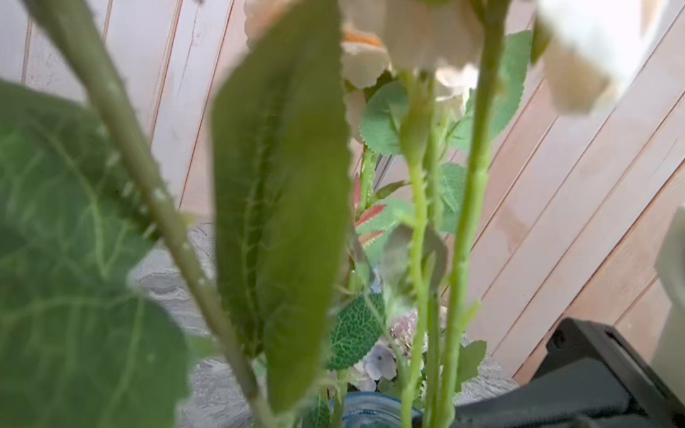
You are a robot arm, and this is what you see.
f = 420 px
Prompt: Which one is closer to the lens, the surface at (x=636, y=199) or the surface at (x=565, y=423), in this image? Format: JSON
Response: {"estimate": "surface at (x=565, y=423)"}

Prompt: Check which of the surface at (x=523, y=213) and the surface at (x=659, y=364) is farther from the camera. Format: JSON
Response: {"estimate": "surface at (x=523, y=213)"}

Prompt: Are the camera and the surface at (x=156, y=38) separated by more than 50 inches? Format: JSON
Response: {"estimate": false}

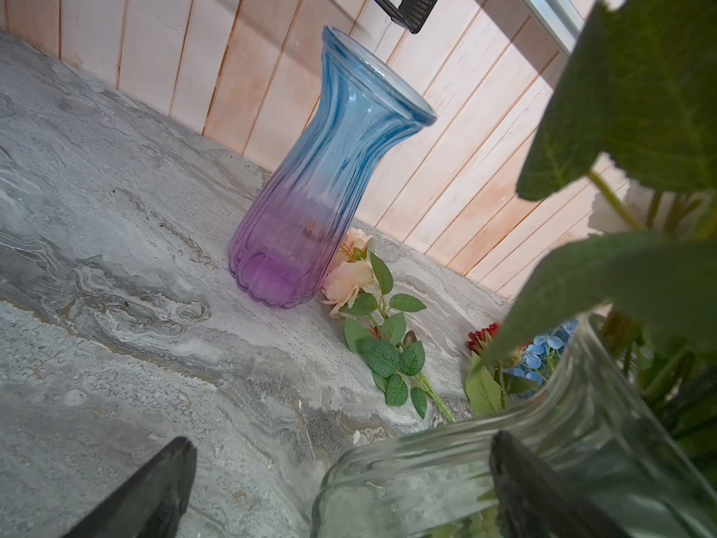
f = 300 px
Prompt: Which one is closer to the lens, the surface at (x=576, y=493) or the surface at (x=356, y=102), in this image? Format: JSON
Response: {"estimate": "surface at (x=576, y=493)"}

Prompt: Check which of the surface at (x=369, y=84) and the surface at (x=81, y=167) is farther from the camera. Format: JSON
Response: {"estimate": "surface at (x=81, y=167)"}

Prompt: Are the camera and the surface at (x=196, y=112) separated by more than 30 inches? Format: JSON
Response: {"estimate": false}

